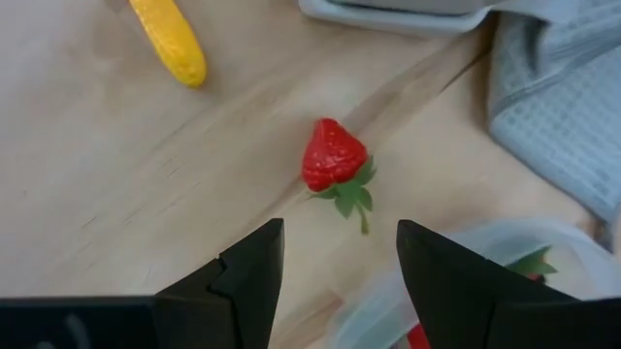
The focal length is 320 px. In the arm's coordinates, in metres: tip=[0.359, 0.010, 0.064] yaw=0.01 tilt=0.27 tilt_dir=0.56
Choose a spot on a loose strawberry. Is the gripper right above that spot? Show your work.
Loose strawberry: pixel (333, 154)
Going straight down, the gripper lands at: (305, 190)
Error right in the picture ≈ 0.007 m
Error up in the picture ≈ 0.023 m
Picture right, in the arm's axes = (cos(yaw), sin(yaw)) = (cos(0.01), sin(0.01)) = (1.000, 0.010)
Picture up, in the arm's axes = (-sin(yaw), cos(yaw)) = (-0.010, 1.000)
Move = error right × picture right + error up × picture up = 0.007 × (1.000, 0.010) + 0.023 × (-0.010, 1.000) = (0.007, 0.023) m
Target = tip + move = (0.359, 0.010) + (0.007, 0.023) = (0.366, 0.033) m
Length of the move = √(0.007² + 0.023²) = 0.024 m
Lined up (within 0.02 m)? 0.024 ≥ 0.02, so no
